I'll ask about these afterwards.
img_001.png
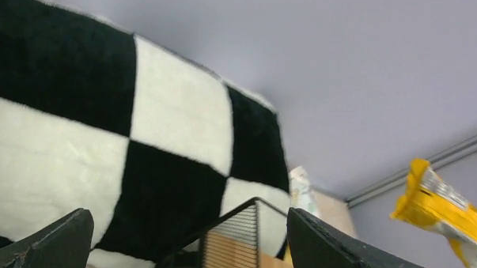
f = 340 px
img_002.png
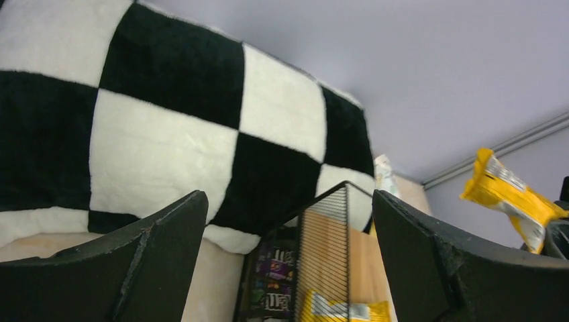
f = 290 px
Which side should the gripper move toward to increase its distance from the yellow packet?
Left
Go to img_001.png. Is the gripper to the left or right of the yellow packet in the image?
Left
